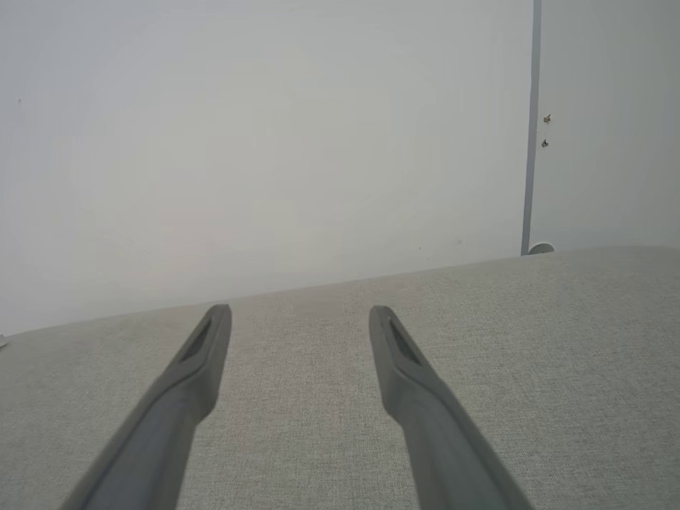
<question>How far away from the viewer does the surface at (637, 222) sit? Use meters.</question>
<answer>0.669 m.</answer>
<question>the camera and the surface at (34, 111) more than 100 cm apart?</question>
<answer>No.</answer>
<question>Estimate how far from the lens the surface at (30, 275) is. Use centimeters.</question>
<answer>64.5 cm.</answer>
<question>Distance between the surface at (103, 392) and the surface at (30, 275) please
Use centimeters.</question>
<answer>53.0 cm.</answer>
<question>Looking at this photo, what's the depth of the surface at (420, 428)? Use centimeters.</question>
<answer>7.3 cm.</answer>
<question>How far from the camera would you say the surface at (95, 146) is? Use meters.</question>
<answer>0.547 m.</answer>
